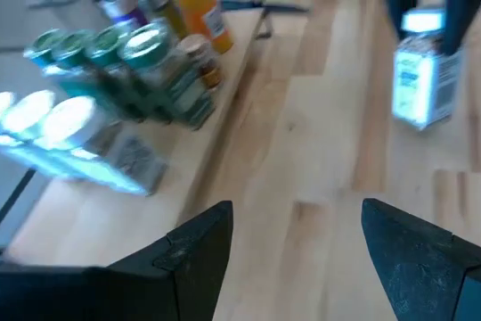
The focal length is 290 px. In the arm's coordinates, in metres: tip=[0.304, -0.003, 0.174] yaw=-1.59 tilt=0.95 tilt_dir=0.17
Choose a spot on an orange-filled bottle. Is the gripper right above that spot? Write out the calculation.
Orange-filled bottle: pixel (198, 22)
Where the gripper would land: (330, 292)
Error right in the image: about -0.117 m
Error up in the image: about 0.287 m
Image right, in the arm's axes = (cos(yaw), sin(yaw)) = (cos(-1.59), sin(-1.59)) = (-0.019, -1.000)
Image up, in the arm's axes = (-sin(yaw), cos(yaw)) = (1.000, -0.019)
Move = error right * image right + error up * image up = -0.117 * (-0.019, -1.000) + 0.287 * (1.000, -0.019) = (0.289, 0.112) m
Goal = tip + move = (0.304, -0.003) + (0.289, 0.112) = (0.593, 0.109) m
Length of the move = sqrt(0.289^2 + 0.112^2) = 0.310 m
Lined up (within 0.02 m)? 0.310 >= 0.02, so no
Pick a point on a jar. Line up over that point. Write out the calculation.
Jar: pixel (162, 65)
Where the gripper would land: (330, 292)
Error right in the image: about -0.119 m
Error up in the image: about 0.171 m
Image right, in the arm's axes = (cos(yaw), sin(yaw)) = (cos(-1.59), sin(-1.59)) = (-0.019, -1.000)
Image up, in the arm's axes = (-sin(yaw), cos(yaw)) = (1.000, -0.019)
Move = error right * image right + error up * image up = -0.119 * (-0.019, -1.000) + 0.171 * (1.000, -0.019) = (0.173, 0.116) m
Goal = tip + move = (0.304, -0.003) + (0.173, 0.116) = (0.477, 0.113) m
Length of the move = sqrt(0.173^2 + 0.116^2) = 0.208 m
Lined up to begin with (within 0.02 m)? 0.208 >= 0.02, so no
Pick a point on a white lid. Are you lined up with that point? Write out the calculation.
White lid: pixel (0, 102)
Where the gripper would land: (330, 292)
Error right in the image: about -0.272 m
Error up in the image: about 0.147 m
Image right, in the arm's axes = (cos(yaw), sin(yaw)) = (cos(-1.59), sin(-1.59)) = (-0.019, -1.000)
Image up, in the arm's axes = (-sin(yaw), cos(yaw)) = (1.000, -0.019)
Move = error right * image right + error up * image up = -0.272 * (-0.019, -1.000) + 0.147 * (1.000, -0.019) = (0.152, 0.269) m
Goal = tip + move = (0.304, -0.003) + (0.152, 0.269) = (0.456, 0.266) m
Length of the move = sqrt(0.152^2 + 0.269^2) = 0.309 m
Lined up (within 0.02 m)? 0.309 >= 0.02, so no
